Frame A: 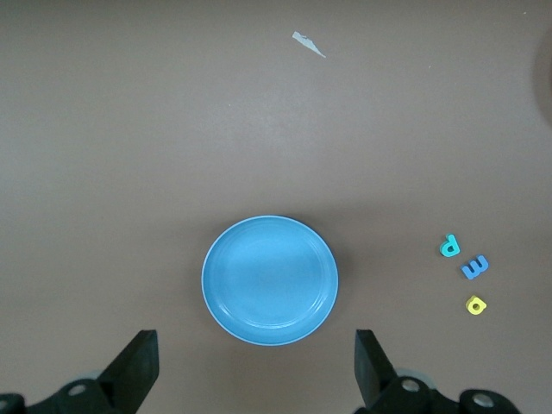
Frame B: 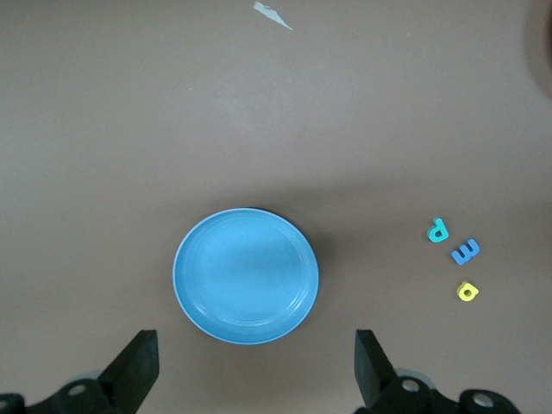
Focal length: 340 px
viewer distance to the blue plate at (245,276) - 47.1 cm
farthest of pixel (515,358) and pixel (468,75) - pixel (515,358)
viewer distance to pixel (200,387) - 51.4 cm
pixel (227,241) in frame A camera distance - 48.6 cm
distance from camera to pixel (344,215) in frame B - 45.9 cm
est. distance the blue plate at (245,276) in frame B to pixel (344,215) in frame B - 16.1 cm
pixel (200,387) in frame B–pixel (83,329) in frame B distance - 19.6 cm
